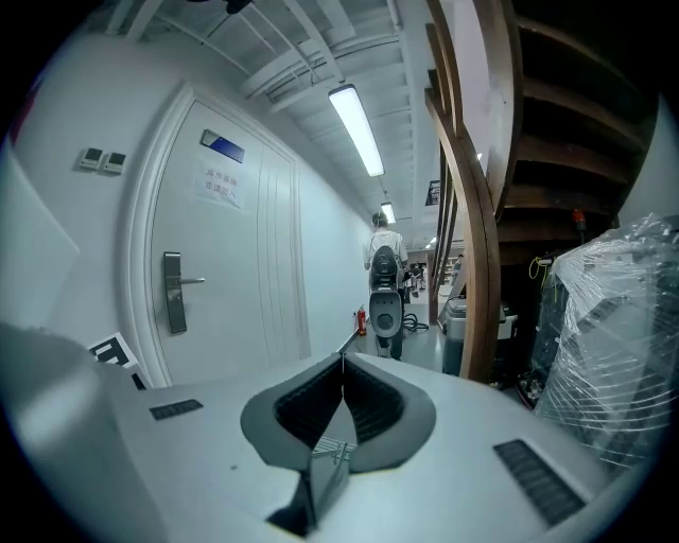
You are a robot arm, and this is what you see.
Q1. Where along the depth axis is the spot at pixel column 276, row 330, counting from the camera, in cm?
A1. Roughly 117.7 cm.

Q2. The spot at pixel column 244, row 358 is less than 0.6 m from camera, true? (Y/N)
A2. N.

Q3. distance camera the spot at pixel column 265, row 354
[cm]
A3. Roughly 105.0 cm.

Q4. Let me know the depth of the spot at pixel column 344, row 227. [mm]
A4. Roughly 2639 mm.

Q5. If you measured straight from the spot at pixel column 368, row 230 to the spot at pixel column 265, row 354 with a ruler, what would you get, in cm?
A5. Roughly 387.7 cm.

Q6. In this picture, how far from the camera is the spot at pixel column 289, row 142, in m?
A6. Roughly 1.361 m.

